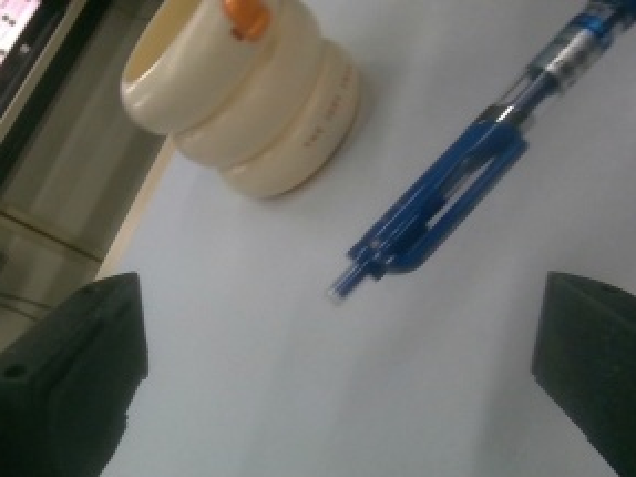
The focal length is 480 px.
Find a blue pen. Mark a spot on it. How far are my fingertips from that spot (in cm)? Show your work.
Where the fingertips would meet: at (334, 294), depth ≈ 11.2 cm
Blue pen: at (428, 211), depth ≈ 11.0 cm
Ahead = object depth − fingertip depth = 11.0 − 11.2 = -0.2 cm
Right of the fingertips ≈ 2.1 cm
Down from the fingertips ≈ -1.9 cm
Straight-line distance = √(ahead² + right² + down²) = √((-0.2)² + 2.1² + (-1.9)²) = 2.8 cm
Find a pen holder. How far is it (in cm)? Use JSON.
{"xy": [240, 83], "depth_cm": 22.2}
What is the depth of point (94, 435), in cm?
7.4
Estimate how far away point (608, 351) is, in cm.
7.6
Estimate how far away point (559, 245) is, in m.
0.153
